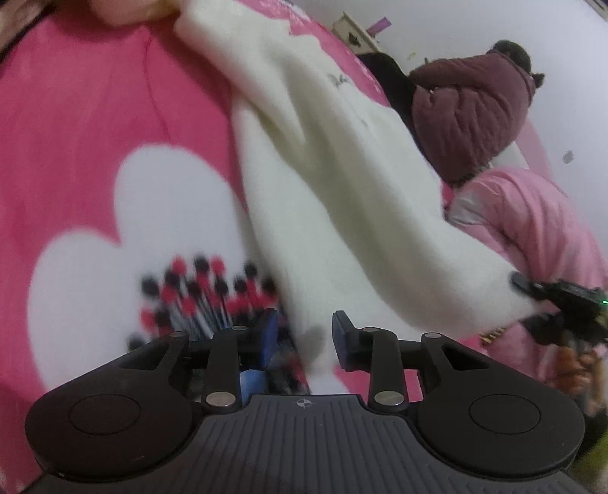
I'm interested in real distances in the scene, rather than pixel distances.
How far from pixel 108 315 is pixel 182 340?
0.132 ft

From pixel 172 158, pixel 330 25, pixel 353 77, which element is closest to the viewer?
pixel 172 158

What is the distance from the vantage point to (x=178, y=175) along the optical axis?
150mm

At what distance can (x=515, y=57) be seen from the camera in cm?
67.7

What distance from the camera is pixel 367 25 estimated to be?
4.442 ft

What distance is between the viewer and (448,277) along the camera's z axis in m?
0.201

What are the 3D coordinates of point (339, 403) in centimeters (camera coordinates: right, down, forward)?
(0.8, 3.8, 6.3)

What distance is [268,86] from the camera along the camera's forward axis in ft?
0.624

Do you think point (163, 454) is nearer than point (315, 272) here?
Yes

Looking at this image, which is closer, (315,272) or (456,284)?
(315,272)

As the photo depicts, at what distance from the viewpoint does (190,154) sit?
16.1cm

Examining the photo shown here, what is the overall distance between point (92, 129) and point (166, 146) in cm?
4.8

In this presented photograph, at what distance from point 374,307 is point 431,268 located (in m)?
0.054

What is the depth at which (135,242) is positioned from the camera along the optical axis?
4.64 inches

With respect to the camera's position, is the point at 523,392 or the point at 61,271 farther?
the point at 61,271

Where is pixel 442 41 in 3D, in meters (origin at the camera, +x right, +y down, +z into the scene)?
(0.851, -1.290, 1.278)

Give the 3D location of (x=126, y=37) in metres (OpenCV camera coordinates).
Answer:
(-0.143, -0.169, 0.145)

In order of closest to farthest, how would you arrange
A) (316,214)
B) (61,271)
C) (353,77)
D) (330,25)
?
(61,271) → (316,214) → (353,77) → (330,25)

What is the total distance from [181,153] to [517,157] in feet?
4.886

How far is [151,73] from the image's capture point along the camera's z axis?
15.6 centimetres

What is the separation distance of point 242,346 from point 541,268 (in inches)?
23.47

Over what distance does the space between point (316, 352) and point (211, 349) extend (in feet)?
0.271

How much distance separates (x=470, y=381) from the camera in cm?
6.3
